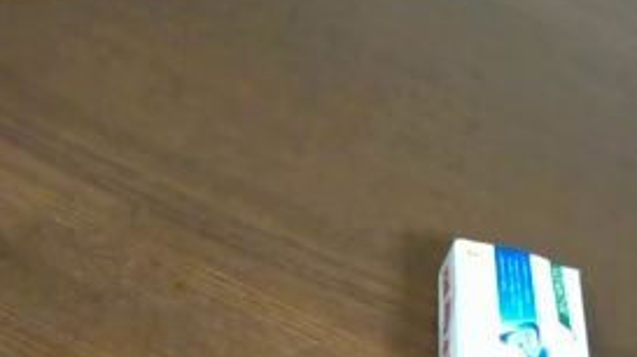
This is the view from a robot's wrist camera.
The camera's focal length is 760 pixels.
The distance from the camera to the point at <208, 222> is 29.2 cm.
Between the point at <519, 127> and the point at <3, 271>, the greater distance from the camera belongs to the point at <519, 127>.
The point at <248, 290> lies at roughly 27.4 cm from the camera.
